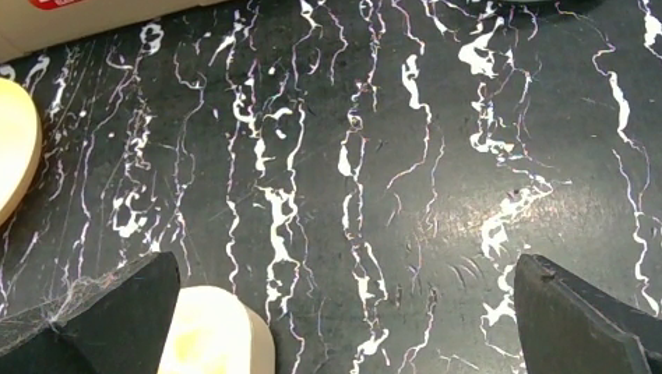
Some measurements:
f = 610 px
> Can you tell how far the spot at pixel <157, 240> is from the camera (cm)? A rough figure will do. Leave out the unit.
48
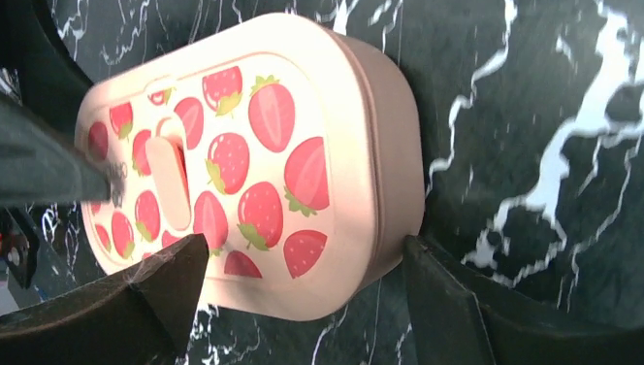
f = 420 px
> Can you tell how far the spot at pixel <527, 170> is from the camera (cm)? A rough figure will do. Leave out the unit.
14
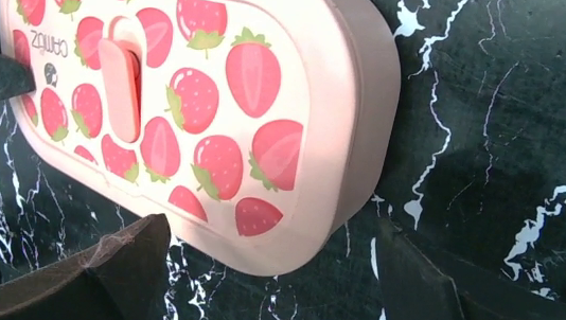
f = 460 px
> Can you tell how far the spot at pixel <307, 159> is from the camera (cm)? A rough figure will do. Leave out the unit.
13
